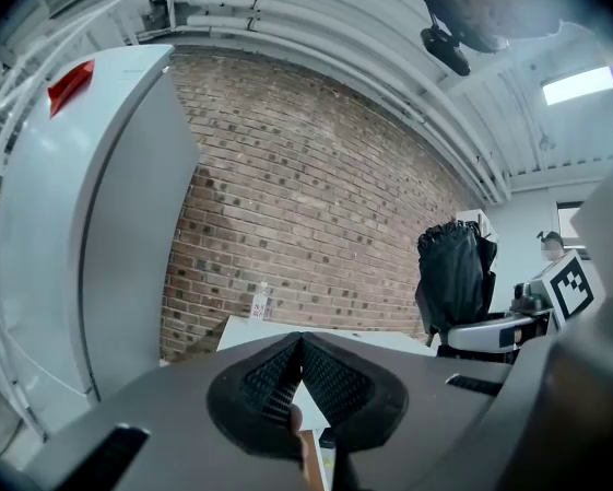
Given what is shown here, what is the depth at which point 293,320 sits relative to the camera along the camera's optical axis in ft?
2.798

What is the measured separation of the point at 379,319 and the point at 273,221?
38.08 inches

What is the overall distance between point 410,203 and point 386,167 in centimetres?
33.7

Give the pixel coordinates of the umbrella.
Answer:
(455,275)

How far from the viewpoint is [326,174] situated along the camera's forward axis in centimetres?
92.8

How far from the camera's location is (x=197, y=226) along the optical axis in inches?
27.65

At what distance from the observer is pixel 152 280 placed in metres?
0.481

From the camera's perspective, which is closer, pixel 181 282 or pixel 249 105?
pixel 181 282

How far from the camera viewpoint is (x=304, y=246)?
0.878 m

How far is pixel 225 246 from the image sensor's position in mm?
747

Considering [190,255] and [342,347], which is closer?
[342,347]

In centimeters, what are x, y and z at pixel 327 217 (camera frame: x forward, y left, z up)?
(92.5, -11.7, 16.1)

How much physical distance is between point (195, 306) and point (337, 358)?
0.873 meters

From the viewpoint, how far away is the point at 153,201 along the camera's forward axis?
15.75 inches

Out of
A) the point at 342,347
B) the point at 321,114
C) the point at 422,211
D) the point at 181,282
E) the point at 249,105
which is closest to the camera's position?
the point at 342,347

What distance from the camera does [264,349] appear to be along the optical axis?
0.260 ft

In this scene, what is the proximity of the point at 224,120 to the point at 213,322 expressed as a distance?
1087mm

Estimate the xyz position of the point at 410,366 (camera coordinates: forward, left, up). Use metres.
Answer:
(0.057, -0.048, -0.054)
